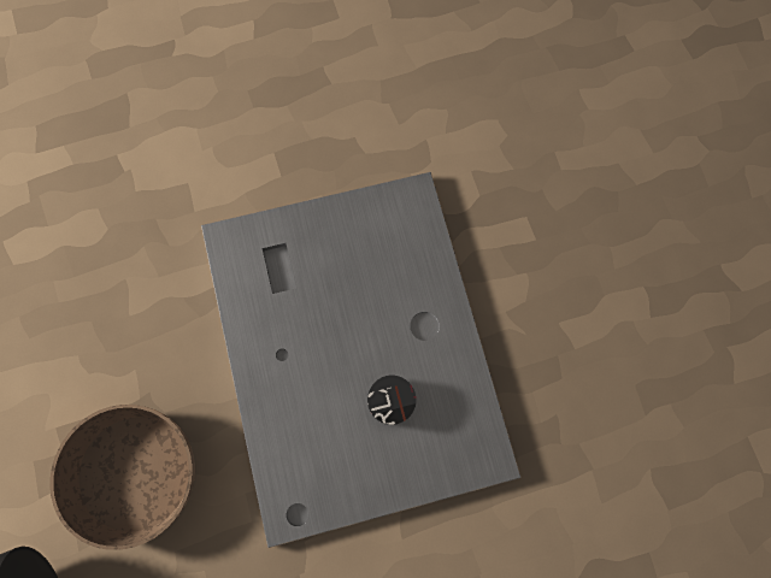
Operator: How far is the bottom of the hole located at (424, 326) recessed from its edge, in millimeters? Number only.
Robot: 3
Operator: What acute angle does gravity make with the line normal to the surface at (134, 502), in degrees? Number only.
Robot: 0
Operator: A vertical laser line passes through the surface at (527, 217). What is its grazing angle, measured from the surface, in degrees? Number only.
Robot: 90
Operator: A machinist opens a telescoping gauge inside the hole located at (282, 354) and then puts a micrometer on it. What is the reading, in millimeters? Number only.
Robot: 8
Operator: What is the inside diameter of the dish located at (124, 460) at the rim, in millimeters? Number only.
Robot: 74
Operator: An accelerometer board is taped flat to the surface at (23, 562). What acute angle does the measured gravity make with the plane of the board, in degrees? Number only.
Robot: 0
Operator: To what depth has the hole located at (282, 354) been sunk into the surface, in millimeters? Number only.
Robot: 3
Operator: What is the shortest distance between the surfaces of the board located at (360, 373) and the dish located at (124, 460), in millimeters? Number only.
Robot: 30
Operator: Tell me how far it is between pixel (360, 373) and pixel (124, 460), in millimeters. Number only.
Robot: 148
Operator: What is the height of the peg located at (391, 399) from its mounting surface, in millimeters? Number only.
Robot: 17
